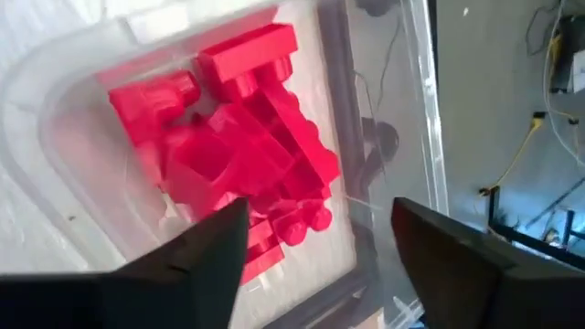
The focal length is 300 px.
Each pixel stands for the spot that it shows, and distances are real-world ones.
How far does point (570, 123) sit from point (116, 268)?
12.320 feet

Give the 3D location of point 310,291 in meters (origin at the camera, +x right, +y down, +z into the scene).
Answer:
(0.025, 0.167, 0.390)

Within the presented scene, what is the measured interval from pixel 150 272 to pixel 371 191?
1.110 ft

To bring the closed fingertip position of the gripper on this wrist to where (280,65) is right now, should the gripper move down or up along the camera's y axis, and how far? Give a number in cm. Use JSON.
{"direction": "up", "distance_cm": 9.3}

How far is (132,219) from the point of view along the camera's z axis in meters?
0.258

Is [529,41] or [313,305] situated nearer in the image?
[313,305]

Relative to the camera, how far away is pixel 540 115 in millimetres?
2422

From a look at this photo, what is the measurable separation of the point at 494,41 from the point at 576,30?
3.109ft

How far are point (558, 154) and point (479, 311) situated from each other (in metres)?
3.752

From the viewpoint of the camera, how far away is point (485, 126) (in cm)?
207.1

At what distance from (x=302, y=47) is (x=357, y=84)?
0.074 meters

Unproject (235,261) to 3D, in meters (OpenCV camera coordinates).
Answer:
(-0.017, 0.029, 0.088)

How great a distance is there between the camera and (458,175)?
81.35 inches

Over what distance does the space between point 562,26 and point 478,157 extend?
1.200 metres

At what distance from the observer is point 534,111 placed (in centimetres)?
235.3

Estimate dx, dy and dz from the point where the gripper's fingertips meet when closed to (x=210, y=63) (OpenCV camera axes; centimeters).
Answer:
(-6.6, -8.8, 9.3)

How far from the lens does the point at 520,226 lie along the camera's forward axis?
110.45 inches

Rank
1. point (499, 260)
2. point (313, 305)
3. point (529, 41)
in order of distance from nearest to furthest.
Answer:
point (499, 260), point (313, 305), point (529, 41)

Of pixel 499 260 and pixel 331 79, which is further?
pixel 331 79

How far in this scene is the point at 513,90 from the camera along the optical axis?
211.8 cm

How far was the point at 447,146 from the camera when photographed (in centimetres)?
191.5

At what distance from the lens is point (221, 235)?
75mm

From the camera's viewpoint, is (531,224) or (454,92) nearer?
(454,92)

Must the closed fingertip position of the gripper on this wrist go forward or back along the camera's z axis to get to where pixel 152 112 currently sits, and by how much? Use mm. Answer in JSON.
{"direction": "forward", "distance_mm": 81}

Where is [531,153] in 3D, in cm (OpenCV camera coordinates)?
(208.0, -9.5, 253.2)

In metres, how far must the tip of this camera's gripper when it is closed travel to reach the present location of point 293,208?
0.144

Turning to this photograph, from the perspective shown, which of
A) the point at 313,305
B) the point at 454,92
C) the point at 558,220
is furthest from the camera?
the point at 558,220
